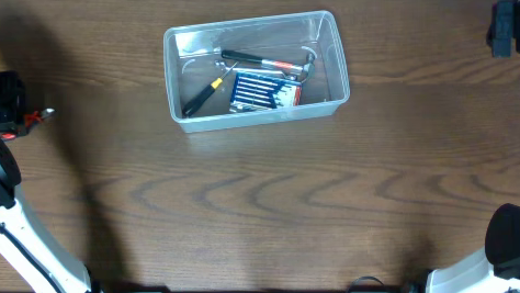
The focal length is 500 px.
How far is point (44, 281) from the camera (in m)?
0.630
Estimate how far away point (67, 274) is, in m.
0.653
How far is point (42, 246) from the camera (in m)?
0.615
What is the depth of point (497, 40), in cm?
61.2
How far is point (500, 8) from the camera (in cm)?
60.6
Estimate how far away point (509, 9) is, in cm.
60.5
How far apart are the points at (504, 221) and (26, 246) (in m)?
0.525
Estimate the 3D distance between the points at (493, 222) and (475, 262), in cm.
8.5
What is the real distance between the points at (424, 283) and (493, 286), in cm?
17.0
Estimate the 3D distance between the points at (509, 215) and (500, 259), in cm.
4.3
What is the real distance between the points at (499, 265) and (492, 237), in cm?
3.8
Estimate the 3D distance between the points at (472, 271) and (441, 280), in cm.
8.7
